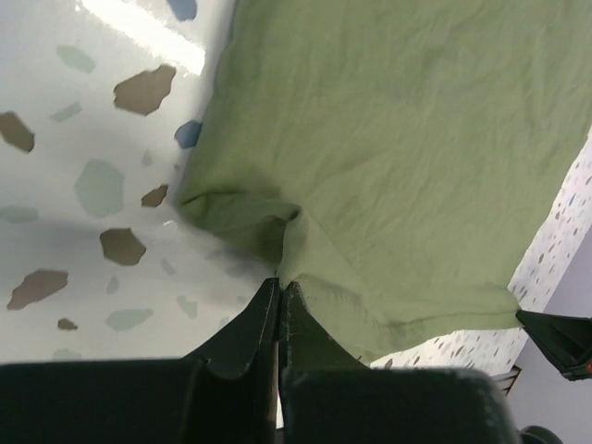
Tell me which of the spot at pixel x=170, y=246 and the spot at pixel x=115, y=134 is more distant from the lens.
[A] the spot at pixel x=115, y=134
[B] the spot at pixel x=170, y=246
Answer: B
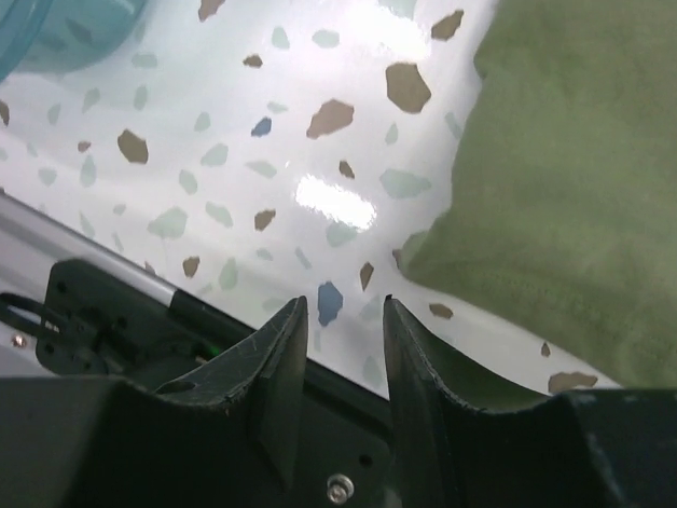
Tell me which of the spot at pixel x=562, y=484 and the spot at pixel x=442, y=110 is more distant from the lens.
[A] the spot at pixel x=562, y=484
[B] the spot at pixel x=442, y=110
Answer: B
